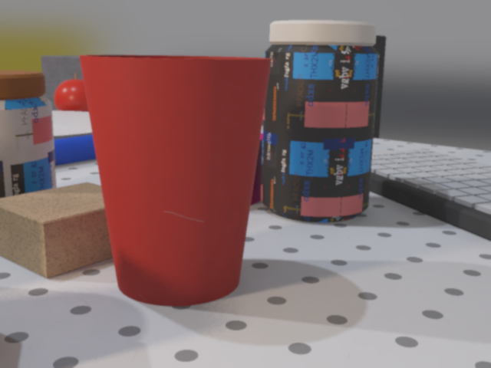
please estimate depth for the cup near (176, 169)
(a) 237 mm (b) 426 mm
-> a
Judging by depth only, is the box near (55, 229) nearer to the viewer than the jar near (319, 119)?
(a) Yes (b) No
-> a
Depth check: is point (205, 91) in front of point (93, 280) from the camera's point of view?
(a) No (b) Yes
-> b
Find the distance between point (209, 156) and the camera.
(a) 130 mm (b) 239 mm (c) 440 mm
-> b
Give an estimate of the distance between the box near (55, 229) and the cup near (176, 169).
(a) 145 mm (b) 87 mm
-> b
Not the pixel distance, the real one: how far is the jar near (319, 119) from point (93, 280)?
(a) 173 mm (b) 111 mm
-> a
